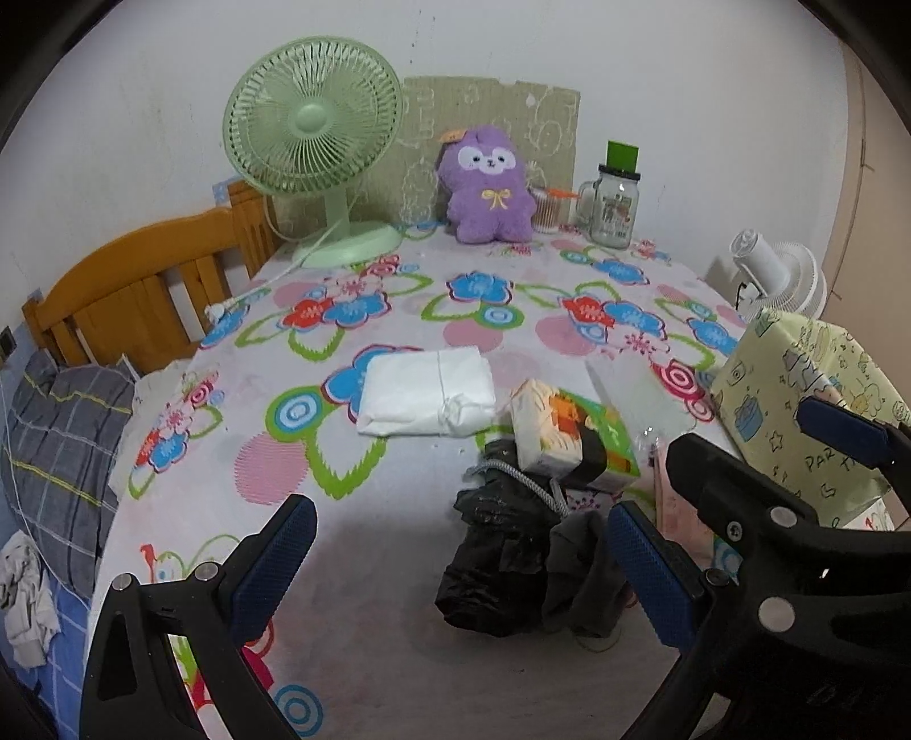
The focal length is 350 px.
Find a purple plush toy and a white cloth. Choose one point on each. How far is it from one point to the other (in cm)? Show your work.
Purple plush toy: pixel (491, 204), depth ≈ 45.8 cm
White cloth: pixel (441, 391), depth ≈ 22.0 cm
Offset across the image ≈ 28.7 cm
Depth offset = 45.8 − 22.0 = 23.8 cm
Straight-line distance = √(offset across the image² + depth offset²) = √(28.7² + 23.8²) = 37.3 cm
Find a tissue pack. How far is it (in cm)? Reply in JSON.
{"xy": [574, 440], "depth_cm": 16.8}
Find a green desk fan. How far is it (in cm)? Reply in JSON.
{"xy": [305, 150], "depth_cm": 29.4}
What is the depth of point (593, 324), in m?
0.33
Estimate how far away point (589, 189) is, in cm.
51.3
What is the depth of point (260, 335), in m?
0.32
